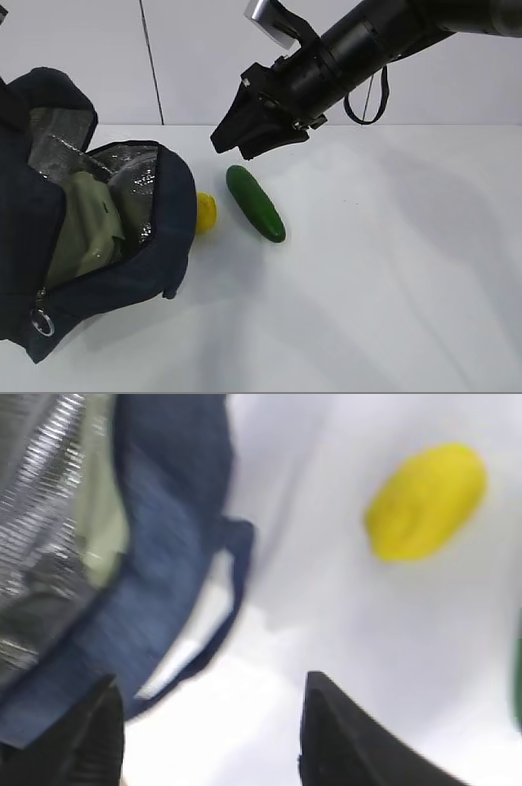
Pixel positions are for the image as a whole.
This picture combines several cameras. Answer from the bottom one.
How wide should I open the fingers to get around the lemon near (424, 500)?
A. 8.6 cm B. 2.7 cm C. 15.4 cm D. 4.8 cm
D.
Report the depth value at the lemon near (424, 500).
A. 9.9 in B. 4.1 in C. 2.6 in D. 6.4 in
A.
